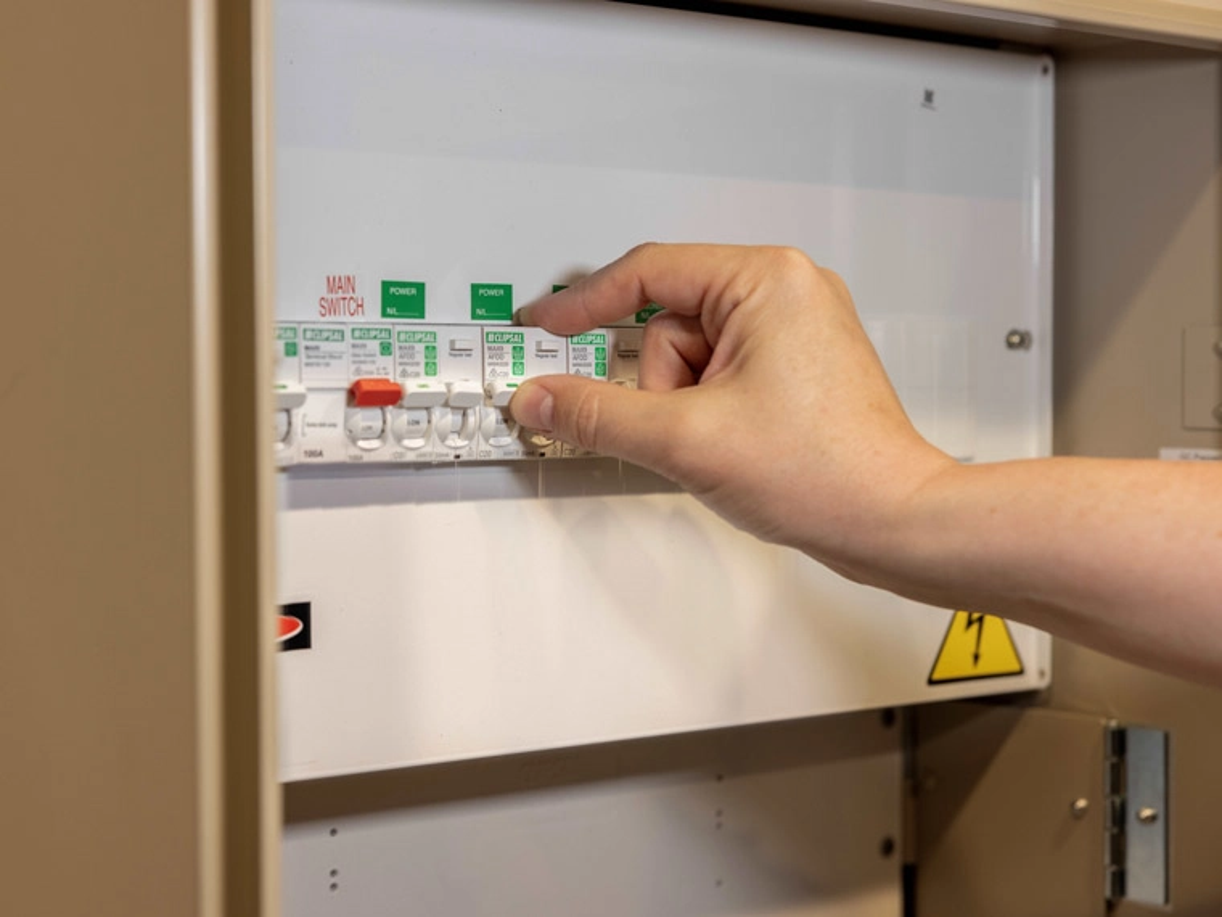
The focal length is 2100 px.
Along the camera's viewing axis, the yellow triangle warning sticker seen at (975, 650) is 976 mm out.
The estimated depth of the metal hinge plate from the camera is 968 mm.
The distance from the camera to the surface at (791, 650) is 922 mm.
